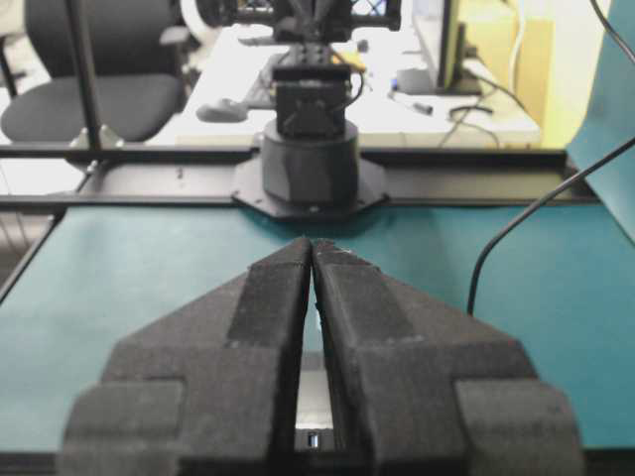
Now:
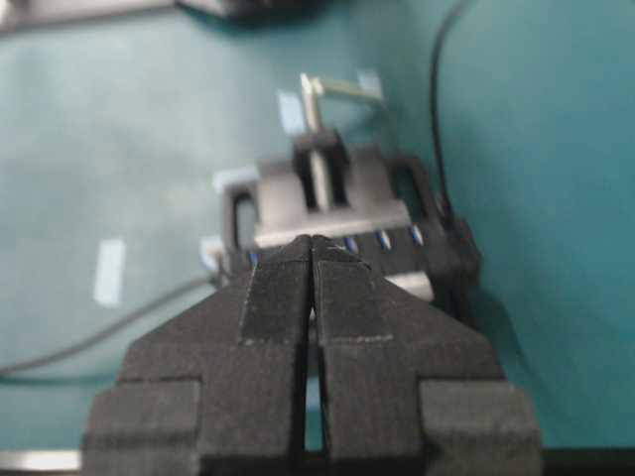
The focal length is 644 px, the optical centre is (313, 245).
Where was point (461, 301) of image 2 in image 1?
out of view
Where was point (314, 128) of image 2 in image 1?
hidden
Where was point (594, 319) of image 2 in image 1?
out of view
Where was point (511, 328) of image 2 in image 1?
out of view
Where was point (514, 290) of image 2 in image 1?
out of view
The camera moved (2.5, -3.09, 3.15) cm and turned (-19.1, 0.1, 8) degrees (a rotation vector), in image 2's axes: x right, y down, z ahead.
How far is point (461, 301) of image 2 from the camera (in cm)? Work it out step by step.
Same point in image 1: out of view, so can't triangulate
Estimated depth ≈ 42.2 cm
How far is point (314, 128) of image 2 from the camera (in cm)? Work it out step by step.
Same point in image 1: hidden, so can't triangulate
Estimated depth ≈ 49.4 cm
